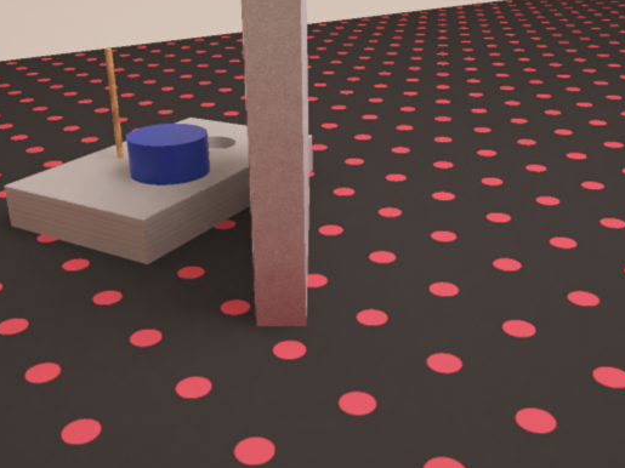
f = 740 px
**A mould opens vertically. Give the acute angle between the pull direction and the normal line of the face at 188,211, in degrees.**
90

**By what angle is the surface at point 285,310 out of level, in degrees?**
90

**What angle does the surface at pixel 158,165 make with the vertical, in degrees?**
0

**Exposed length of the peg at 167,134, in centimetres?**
2.3

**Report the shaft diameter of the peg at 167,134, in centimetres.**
4.8

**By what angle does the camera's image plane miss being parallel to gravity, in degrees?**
24

